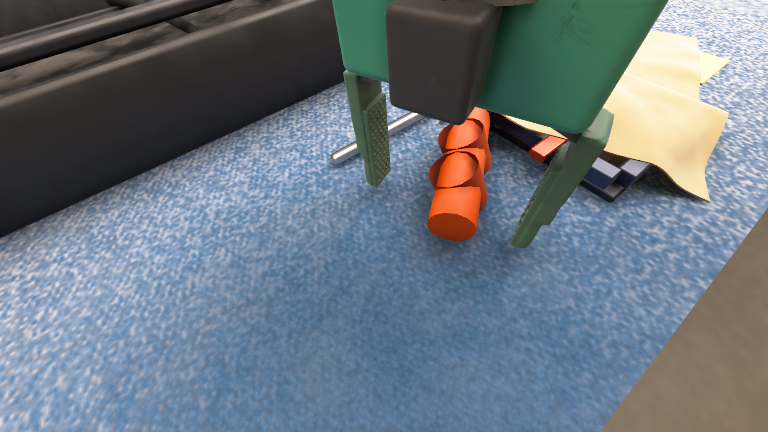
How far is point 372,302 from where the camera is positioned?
193mm

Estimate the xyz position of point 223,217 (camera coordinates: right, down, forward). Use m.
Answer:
(-0.133, 0.001, 0.242)

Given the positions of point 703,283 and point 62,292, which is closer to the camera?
point 703,283

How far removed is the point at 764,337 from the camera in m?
0.803

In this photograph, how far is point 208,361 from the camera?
178mm

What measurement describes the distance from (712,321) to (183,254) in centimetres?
127.8

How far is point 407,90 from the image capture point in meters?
0.107

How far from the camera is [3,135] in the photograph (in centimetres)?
20.5

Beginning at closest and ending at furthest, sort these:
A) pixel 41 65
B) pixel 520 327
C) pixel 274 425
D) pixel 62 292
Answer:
pixel 274 425, pixel 520 327, pixel 62 292, pixel 41 65

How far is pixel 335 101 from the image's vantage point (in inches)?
12.89

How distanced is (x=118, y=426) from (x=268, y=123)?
0.263m

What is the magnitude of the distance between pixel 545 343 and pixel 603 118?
12.6cm

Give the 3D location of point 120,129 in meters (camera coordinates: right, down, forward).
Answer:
(-0.220, -0.072, 0.244)

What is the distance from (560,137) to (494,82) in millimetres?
162

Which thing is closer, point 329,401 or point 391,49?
point 391,49

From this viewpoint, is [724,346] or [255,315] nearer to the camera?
[255,315]

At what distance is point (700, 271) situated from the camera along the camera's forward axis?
19.2 centimetres

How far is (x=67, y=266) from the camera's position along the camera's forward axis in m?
0.223

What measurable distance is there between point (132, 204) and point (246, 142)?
4.36 inches

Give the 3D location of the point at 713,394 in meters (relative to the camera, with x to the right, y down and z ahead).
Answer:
(0.830, 0.450, 0.737)

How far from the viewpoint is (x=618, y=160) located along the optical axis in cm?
24.1

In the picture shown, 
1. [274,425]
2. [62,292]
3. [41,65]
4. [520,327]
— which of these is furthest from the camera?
[41,65]

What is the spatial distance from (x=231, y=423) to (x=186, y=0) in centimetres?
49.1
